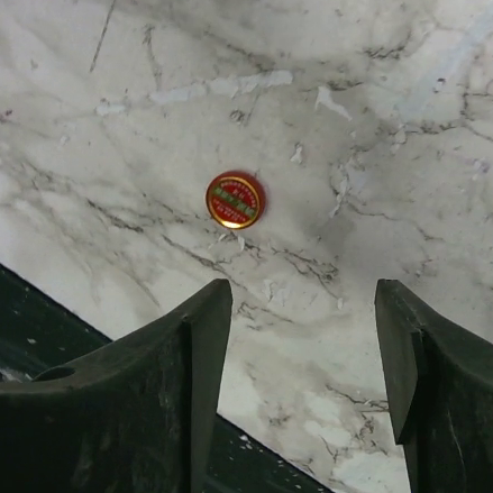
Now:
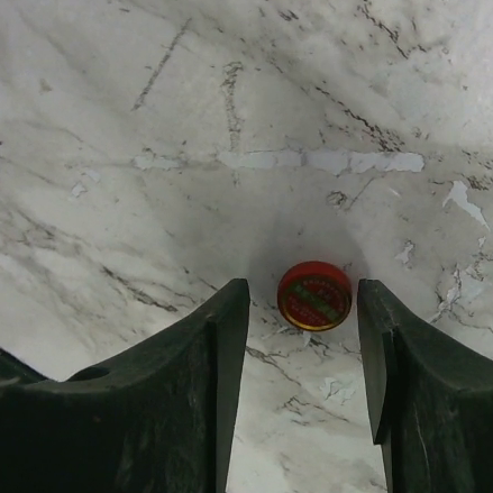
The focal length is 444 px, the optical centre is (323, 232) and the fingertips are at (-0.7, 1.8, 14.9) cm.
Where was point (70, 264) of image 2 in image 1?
[65, 201]
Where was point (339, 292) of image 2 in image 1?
[249, 190]
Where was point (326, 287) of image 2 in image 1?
[238, 187]
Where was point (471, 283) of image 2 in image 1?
[356, 174]
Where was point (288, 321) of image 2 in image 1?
[221, 225]
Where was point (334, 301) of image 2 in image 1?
[247, 198]
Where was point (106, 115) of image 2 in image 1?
[73, 78]
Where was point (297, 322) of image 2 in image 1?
[225, 223]
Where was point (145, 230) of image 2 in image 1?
[111, 165]
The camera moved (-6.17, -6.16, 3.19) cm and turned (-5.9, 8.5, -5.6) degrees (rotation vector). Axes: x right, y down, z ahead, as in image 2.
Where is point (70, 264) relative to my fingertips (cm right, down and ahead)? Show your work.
In image 1: (65, 201)
Lens distortion: small
With the camera's turn undone = (65, 201) rotated by (5.9, -8.5, 5.6) degrees = (-30, 117)
Shift in y = 117 - 264 = -147 px
Pixels from centre = 117 - 232 = -115 px
Depth = (focal length × move down - pixels from centre × move ahead) / shift = (444 × (-6.16) - (-115) × 3.19) / (-147) = (-2735.04 - (-366.85)) / (-147) = -2368.19 / (-147) = 16.1 cm
Right of the camera = (x - centre x) × depth / focal length = (70 - 323) × 16.1 / 444 = -9.2 cm
Down from the camera = (y - centre y) × depth / focal length = (264 - 232) × 16.1 / 444 = 1.2 cm
Offset = (right, down, depth) - fingertips = (-9.2, 1.2, 16.1) - (-0.7, 1.8, 14.9) = (-8.5, -0.6, 1.2) cm
Would closing now pinch that exact spot? no
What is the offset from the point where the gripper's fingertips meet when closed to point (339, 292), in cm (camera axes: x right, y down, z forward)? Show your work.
In image 1: (249, 190)
Lens distortion: small
With the camera's turn undone = (249, 190) rotated by (5.9, -8.5, 5.6) degrees = (184, 130)
Shift in y = 130 - 292 = -162 px
Pixels from centre = 130 - 232 = -102 px
Depth = (focal length × move down - pixels from centre × move ahead) / shift = (444 × (-6.16) - (-102) × 3.19) / (-162) = (-2735.04 - (-325.38)) / (-162) = -2409.66 / (-162) = 14.9 cm
Right of the camera = (x - centre x) × depth / focal length = (339 - 323) × 14.9 / 444 = 0.5 cm
Down from the camera = (y - centre y) × depth / focal length = (292 - 232) × 14.9 / 444 = 2.0 cm
Offset = (right, down, depth) - fingertips = (0.5, 2.0, 14.9) - (-0.7, 1.8, 14.9) = (1.2, 0.2, 0.0) cm
Would closing now pinch that exact spot? yes
